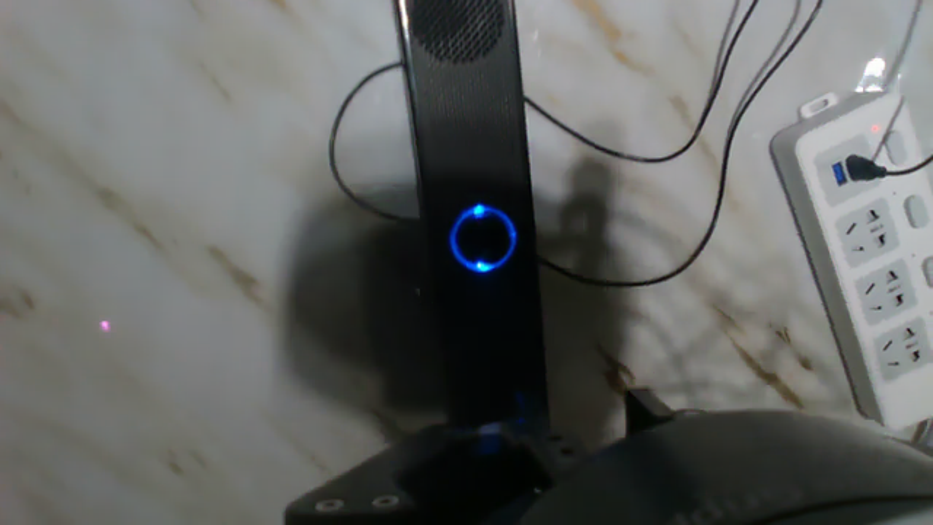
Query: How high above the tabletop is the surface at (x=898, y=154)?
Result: 2.9 cm
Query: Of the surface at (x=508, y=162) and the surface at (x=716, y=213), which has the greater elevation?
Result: the surface at (x=508, y=162)
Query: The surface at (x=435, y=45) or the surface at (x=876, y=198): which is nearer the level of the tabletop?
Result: the surface at (x=876, y=198)
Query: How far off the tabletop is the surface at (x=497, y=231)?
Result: 6.0 cm
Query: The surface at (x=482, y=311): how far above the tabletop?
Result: 5.9 cm
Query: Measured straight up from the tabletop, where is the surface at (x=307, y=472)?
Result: 0.0 cm
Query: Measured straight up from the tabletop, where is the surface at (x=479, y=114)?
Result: 6.0 cm
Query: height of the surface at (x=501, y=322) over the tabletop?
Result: 5.9 cm
